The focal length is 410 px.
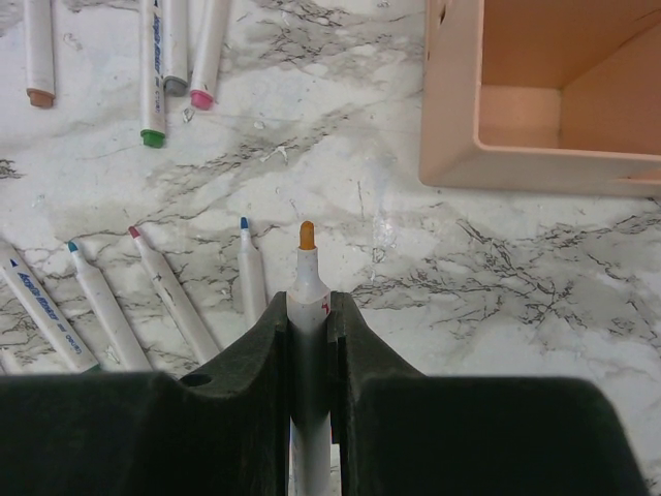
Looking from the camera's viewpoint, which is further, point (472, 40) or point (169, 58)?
point (169, 58)

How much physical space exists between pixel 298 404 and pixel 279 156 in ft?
0.51

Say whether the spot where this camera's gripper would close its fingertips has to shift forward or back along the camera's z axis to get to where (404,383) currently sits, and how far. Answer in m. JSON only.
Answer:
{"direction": "back", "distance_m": 0.114}

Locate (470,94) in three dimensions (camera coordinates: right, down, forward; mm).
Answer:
(52, -59, 153)

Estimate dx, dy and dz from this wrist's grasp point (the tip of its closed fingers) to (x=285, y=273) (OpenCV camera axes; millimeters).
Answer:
(-20, -5, 86)

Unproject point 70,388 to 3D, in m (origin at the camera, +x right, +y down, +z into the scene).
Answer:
(-0.022, 0.012, 0.034)

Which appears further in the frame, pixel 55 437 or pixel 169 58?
pixel 169 58

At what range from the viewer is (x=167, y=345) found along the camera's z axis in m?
0.23

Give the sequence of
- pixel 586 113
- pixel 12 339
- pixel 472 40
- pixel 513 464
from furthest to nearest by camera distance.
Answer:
pixel 12 339
pixel 586 113
pixel 472 40
pixel 513 464

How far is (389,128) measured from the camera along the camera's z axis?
0.24 metres

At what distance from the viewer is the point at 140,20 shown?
0.763 ft

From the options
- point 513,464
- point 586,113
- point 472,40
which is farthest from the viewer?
point 586,113

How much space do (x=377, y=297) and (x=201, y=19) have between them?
0.611ft

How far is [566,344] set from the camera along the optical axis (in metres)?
0.24

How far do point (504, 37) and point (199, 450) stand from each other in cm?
21.5

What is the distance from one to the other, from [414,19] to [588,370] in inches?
9.13

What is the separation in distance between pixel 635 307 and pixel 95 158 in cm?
33.0

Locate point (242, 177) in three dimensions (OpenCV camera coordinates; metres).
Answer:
(-0.052, -0.042, 0.235)

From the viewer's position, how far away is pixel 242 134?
235 millimetres

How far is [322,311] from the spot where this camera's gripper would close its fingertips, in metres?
0.03

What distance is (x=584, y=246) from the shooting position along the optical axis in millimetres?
239

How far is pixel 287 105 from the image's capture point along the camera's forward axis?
0.24 meters

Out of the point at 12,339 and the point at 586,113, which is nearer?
the point at 586,113

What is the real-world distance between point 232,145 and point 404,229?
0.363ft

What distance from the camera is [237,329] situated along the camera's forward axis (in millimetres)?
235

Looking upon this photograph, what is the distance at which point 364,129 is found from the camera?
0.776 ft

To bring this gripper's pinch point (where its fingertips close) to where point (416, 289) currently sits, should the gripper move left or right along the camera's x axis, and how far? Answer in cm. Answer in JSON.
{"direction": "right", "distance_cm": 5.6}
